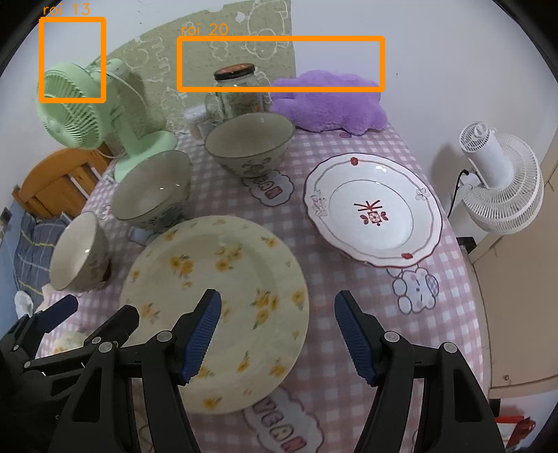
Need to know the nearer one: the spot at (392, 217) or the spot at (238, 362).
spot at (238, 362)
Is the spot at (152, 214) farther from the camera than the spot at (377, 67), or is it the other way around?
spot at (377, 67)
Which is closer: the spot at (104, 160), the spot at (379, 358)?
spot at (379, 358)
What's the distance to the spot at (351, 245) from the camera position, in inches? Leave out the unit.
8.1
